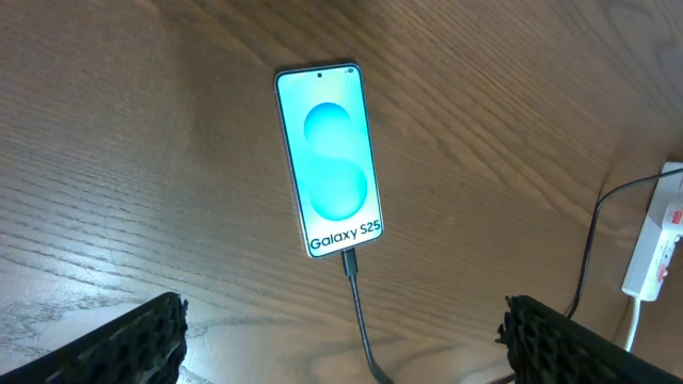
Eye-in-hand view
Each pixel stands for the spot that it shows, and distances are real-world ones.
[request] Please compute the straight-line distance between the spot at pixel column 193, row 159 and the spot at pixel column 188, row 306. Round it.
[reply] It comes to 0.11 m.
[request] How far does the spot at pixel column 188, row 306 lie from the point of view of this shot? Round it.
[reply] I'd say 0.25 m.
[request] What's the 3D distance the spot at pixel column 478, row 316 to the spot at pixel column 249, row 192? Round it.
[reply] About 0.29 m apart.
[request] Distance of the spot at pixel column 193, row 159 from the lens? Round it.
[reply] Looks like 0.24 m.
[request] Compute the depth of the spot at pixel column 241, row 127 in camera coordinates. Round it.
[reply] The camera is 0.25 m from the spot at pixel column 241, row 127.
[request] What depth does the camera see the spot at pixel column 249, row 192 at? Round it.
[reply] 0.26 m from the camera.
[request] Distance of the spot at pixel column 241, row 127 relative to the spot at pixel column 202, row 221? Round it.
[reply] Somewhere around 0.07 m.
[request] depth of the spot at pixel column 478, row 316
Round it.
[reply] Depth: 0.38 m.
